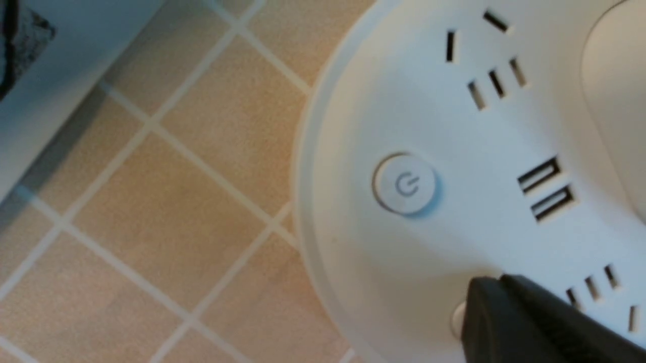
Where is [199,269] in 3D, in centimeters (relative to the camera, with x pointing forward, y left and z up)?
(13.6, 3.9, -2.4)

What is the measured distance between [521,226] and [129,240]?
0.107 meters

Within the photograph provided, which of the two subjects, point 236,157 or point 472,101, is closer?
point 472,101

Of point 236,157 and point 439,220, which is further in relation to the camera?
point 236,157

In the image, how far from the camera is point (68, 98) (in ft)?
0.409

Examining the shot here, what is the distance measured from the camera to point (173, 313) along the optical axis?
0.447 ft

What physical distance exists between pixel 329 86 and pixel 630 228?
8.5 centimetres

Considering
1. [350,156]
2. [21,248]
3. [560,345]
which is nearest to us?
[560,345]

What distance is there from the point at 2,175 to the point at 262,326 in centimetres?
8.4

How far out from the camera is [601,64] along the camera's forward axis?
0.109m

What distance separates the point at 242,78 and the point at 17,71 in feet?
0.192

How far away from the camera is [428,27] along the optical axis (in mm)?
107

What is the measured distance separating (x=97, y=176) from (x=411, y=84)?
3.53 inches

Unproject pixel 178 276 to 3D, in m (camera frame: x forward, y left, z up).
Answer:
(0.135, 0.045, -0.025)

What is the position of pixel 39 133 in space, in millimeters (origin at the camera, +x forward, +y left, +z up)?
(125, 79, 15)

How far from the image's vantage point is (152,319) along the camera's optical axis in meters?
0.136

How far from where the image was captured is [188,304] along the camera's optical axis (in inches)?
5.38

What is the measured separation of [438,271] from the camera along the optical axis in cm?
11.4

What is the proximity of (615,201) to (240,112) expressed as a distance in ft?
0.336

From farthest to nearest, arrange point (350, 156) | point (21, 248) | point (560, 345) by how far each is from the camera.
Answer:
point (21, 248)
point (350, 156)
point (560, 345)

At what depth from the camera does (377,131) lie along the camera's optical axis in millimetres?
108

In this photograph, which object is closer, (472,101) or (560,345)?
(560,345)

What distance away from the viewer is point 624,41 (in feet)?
0.354
